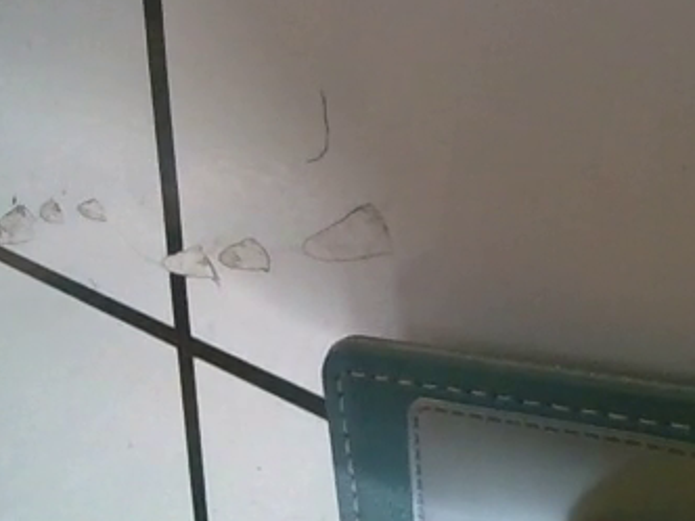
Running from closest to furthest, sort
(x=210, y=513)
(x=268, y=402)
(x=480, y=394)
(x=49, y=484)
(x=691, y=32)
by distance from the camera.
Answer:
(x=691, y=32) → (x=480, y=394) → (x=268, y=402) → (x=210, y=513) → (x=49, y=484)

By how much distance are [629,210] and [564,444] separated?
0.089 ft

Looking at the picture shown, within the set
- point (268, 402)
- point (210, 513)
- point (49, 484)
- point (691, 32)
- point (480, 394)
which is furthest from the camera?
point (49, 484)

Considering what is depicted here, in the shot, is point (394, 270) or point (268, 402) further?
point (268, 402)

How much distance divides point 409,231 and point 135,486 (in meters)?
0.099

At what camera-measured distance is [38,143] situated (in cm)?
14.6

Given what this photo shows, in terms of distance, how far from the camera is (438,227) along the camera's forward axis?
0.326 ft

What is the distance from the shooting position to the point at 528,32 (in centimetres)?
8.4

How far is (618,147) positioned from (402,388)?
39mm

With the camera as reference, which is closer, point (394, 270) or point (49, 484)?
point (394, 270)

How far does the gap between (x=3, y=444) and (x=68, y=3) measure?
0.122 m

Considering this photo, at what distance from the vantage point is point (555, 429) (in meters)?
0.091

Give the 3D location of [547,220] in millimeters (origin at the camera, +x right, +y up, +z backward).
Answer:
(22, 4, -90)

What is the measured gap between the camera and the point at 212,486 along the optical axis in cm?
15.2

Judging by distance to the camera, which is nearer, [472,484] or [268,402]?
[472,484]

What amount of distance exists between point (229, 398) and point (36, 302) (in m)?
0.053

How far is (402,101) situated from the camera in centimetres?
9.6

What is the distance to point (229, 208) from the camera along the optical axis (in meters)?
0.122

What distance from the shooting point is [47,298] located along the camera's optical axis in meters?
0.165

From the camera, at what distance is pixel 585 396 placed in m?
0.087

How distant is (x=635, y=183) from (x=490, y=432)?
0.033 m

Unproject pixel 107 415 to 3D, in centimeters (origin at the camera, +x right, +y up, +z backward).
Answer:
(-4.8, -3.1, -16.7)

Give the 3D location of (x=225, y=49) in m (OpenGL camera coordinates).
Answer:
(-0.016, 0.028, -0.111)
